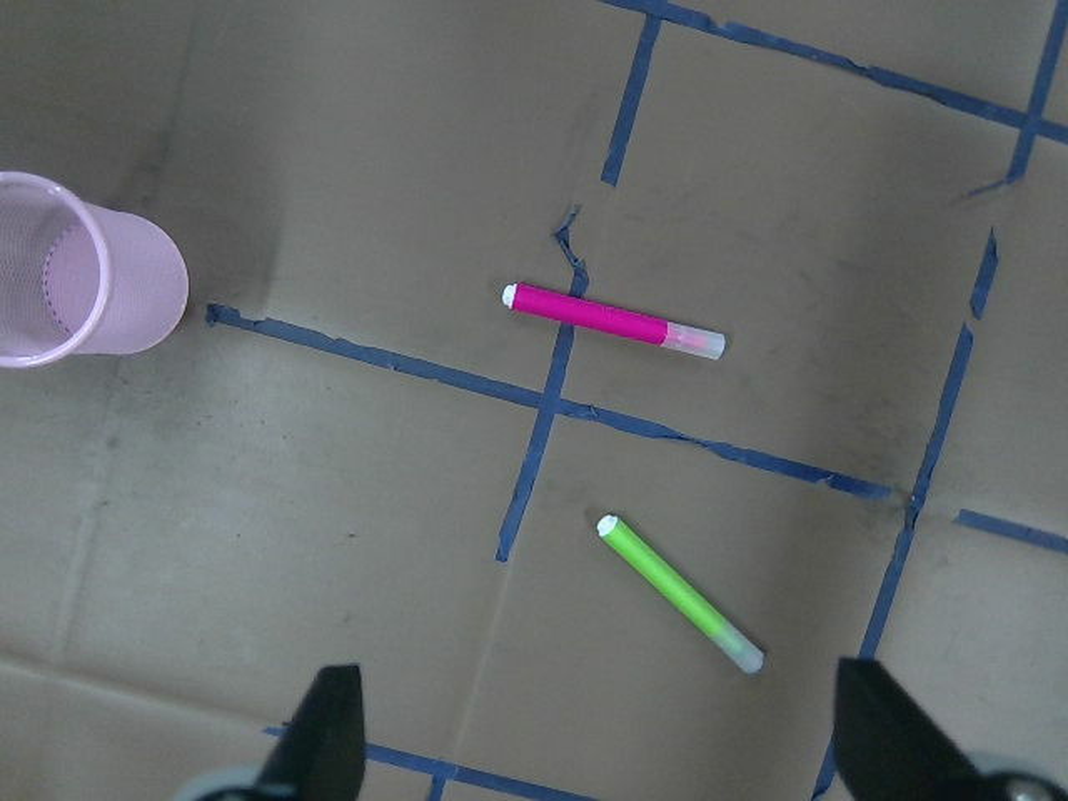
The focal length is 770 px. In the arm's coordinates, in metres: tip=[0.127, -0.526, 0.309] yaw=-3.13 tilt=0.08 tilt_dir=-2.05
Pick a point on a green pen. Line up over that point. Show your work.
Green pen: at (613, 529)
Spot straight below the gripper: (540, 483)
Offset right in the picture ≈ 0.043 m
Offset up in the picture ≈ -0.026 m
Picture right, in the arm's axes = (cos(yaw), sin(yaw)) = (cos(-3.13), sin(-3.13)) = (-1.000, -0.012)
Picture up, in the arm's axes = (-sin(yaw), cos(yaw)) = (0.012, -1.000)
Move = offset right × picture right + offset up × picture up = 0.043 × (-1.000, -0.012) + (-0.026) × (0.012, -1.000) = (-0.043, 0.025) m
New position = tip + move = (0.127, -0.526) + (-0.043, 0.025) = (0.084, -0.501) m
Distance to move = √((-0.043)² + 0.025²) = 0.050 m
Lined up to begin with (within 0.02 m)? 0.050 ≥ 0.02, so no
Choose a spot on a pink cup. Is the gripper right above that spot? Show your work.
Pink cup: at (79, 254)
Spot straight below the gripper: (540, 483)
Offset right in the picture ≈ -0.265 m
Offset up in the picture ≈ 0.140 m
Picture right, in the arm's axes = (cos(yaw), sin(yaw)) = (cos(-3.13), sin(-3.13)) = (-1.000, -0.012)
Picture up, in the arm's axes = (-sin(yaw), cos(yaw)) = (0.012, -1.000)
Move = offset right × picture right + offset up × picture up = -0.265 × (-1.000, -0.012) + 0.140 × (0.012, -1.000) = (0.267, -0.137) m
New position = tip + move = (0.127, -0.526) + (0.267, -0.137) = (0.394, -0.663) m
Distance to move = √(0.267² + (-0.137)²) = 0.300 m
Lined up (within 0.02 m)? 0.300 ≥ 0.02, so no
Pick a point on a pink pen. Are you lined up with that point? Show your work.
Pink pen: at (524, 299)
Spot straight below the gripper: (540, 483)
Offset right in the picture ≈ -0.009 m
Offset up in the picture ≈ 0.111 m
Picture right, in the arm's axes = (cos(yaw), sin(yaw)) = (cos(-3.13), sin(-3.13)) = (-1.000, -0.012)
Picture up, in the arm's axes = (-sin(yaw), cos(yaw)) = (0.012, -1.000)
Move = offset right × picture right + offset up × picture up = -0.009 × (-1.000, -0.012) + 0.111 × (0.012, -1.000) = (0.010, -0.111) m
New position = tip + move = (0.127, -0.526) + (0.010, -0.111) = (0.137, -0.637) m
Distance to move = √(0.010² + (-0.111)²) = 0.111 m
Lined up (within 0.02 m)? 0.111 ≥ 0.02, so no
